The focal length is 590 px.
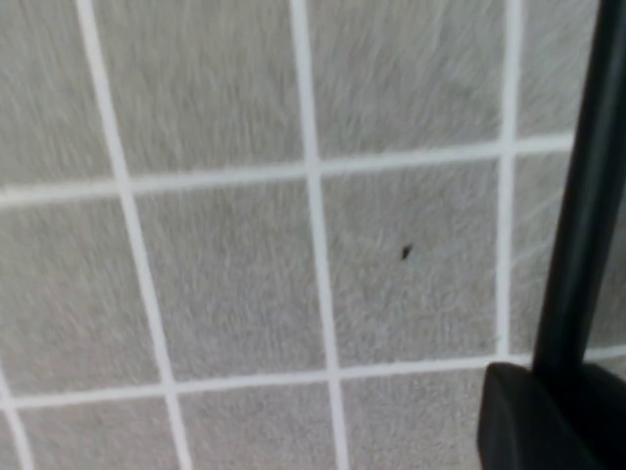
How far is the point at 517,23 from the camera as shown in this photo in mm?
110

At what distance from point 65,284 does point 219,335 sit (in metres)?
0.03

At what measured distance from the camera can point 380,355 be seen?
13.4 centimetres

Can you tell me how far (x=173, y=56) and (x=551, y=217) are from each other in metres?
0.08

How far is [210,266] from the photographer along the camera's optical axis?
0.12 m

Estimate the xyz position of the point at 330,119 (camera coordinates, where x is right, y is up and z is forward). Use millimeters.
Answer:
(4, 25, 116)

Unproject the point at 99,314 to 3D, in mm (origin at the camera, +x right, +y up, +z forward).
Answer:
(-44, -14, 125)

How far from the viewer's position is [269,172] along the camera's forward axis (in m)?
0.12

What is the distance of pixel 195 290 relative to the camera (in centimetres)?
12.5

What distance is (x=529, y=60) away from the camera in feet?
0.37

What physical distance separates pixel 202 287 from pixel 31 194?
0.04 metres

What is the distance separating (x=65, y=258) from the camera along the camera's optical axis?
12.0cm

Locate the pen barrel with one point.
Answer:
(586, 197)

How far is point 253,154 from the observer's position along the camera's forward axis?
117 mm
